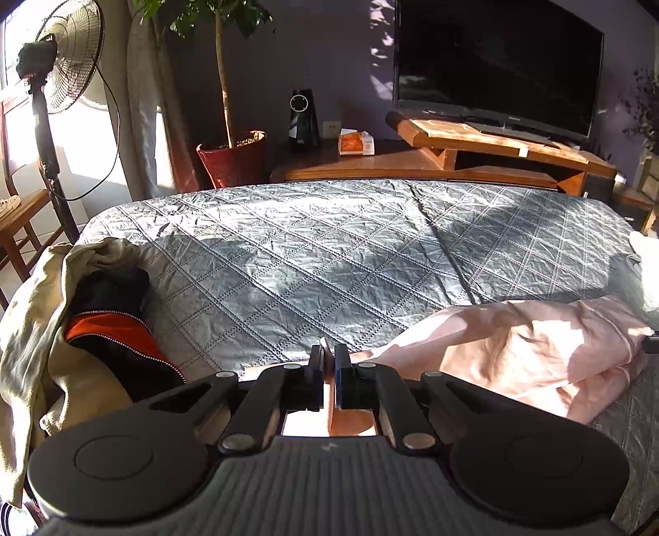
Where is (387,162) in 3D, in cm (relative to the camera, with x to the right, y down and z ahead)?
(20.9, -41.6, 101.3)

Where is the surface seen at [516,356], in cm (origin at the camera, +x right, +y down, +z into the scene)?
(15.7, 6.3, 21.6)

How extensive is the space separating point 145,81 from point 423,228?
1.02 meters

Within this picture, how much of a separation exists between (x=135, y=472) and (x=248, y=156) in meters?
1.01

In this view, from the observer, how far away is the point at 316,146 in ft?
3.62

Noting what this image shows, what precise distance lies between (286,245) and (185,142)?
86.0cm

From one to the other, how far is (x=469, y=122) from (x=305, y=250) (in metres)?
1.06

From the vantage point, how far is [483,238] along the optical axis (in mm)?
409

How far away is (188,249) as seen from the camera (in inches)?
15.81

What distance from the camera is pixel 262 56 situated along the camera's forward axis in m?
0.98

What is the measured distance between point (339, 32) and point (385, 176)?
0.69 meters

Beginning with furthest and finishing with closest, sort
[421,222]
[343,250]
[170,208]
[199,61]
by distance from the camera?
[199,61] > [170,208] > [421,222] > [343,250]

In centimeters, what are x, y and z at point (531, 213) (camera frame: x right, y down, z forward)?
(38.6, -12.7, 47.8)

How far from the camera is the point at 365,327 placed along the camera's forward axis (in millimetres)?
292

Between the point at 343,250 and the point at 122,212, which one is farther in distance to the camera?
the point at 122,212

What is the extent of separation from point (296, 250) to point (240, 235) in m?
0.10

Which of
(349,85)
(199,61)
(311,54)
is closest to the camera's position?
(199,61)

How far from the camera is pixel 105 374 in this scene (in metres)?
0.21

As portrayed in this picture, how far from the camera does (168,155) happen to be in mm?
910

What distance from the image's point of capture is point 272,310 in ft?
1.02

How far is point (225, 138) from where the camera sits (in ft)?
3.33

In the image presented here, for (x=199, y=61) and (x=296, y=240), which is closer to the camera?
(x=296, y=240)

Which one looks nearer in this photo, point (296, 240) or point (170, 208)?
point (296, 240)
